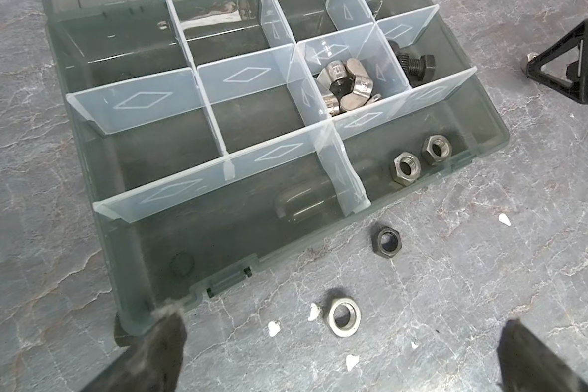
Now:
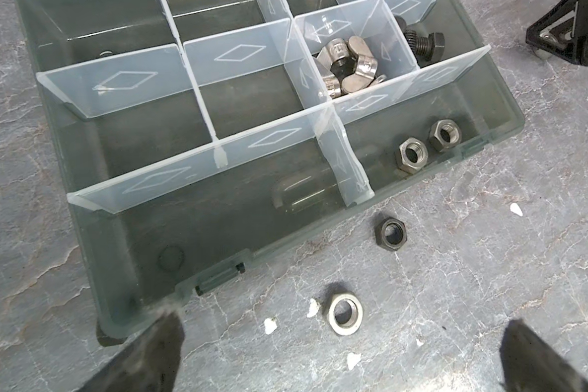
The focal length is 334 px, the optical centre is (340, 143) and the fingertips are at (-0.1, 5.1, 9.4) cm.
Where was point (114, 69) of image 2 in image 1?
[134, 90]
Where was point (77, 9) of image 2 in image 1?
[98, 35]
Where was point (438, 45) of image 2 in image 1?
[429, 66]
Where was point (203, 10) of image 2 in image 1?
[212, 34]
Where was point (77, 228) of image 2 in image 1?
[100, 235]
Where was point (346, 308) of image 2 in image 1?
[345, 312]
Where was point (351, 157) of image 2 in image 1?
[349, 170]
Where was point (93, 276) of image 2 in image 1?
[115, 279]
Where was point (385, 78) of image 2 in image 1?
[380, 97]
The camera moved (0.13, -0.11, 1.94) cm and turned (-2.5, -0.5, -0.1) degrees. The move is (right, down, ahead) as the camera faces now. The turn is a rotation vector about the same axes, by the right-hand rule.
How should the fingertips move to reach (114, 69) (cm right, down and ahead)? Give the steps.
Same point in image 1: (134, 90)
Lens distortion: small
Corrected for the turn = (134, 90) rotated by (2.5, 0.5, 0.1) degrees = (136, 75)
Disparity in x = 136 - 114 = 22 px
Pixels from centre = 136 - 340 = -204 px
Depth = (focal length * move right - pixels from centre * move ahead) / disparity = (334 * 0.13 - (-204) * 1.94) / 22 = (43.42 - (-395.76)) / 22 = 439.18 / 22 = 20.0 cm
Right of the camera ≈ -13.6 cm
Down from the camera ≈ -4.2 cm
Offset = (right, down, depth) - fingertips = (-13.6, -4.2, 20.0) - (-0.1, 5.1, 9.4) = (-13.5, -9.3, 10.6) cm
Would closing now pinch that exact spot? no
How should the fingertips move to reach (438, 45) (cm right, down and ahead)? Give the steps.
Same point in image 1: (429, 66)
Lens distortion: small
Corrected for the turn = (429, 66) rotated by (2.5, 0.5, 0.1) degrees = (433, 50)
Disparity in x = 433 - 438 = -5 px, too small to triangulate
Depth by eye ≈ 29.2 cm
Right of the camera ≈ 8.5 cm
Down from the camera ≈ -8.0 cm
Offset = (right, down, depth) - fingertips = (8.5, -8.0, 29.2) - (-0.1, 5.1, 9.4) = (8.6, -13.1, 19.8) cm
Would closing now pinch that exact spot? no
